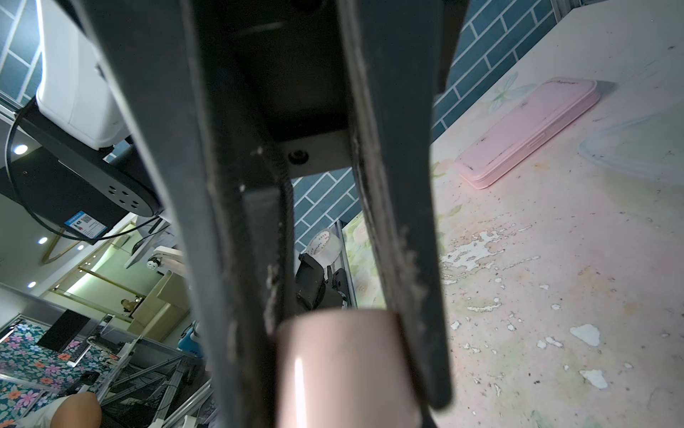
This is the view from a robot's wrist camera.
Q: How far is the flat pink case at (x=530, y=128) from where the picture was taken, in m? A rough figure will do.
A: 0.38
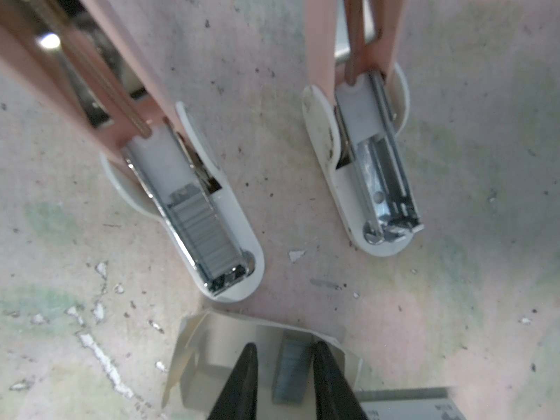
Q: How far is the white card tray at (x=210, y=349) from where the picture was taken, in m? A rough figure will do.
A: 0.09
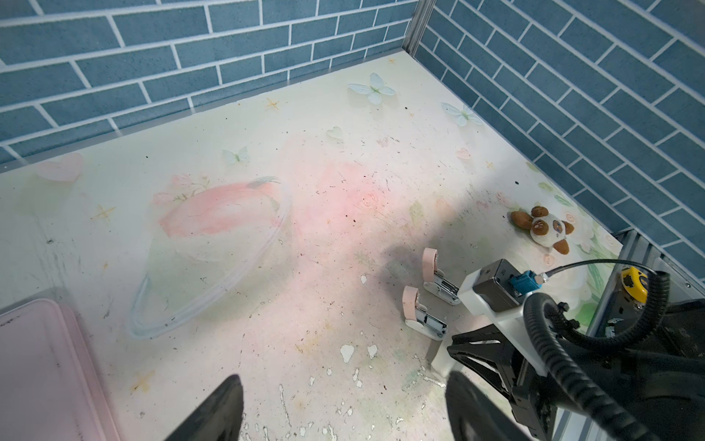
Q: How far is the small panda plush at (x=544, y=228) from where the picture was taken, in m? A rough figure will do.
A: 0.46
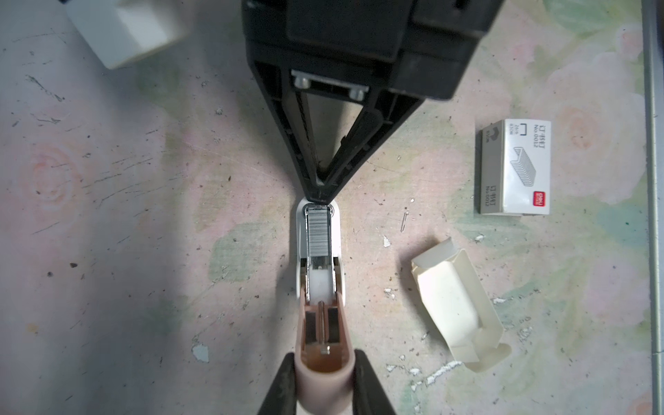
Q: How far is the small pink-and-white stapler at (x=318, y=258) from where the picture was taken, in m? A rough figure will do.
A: 0.14
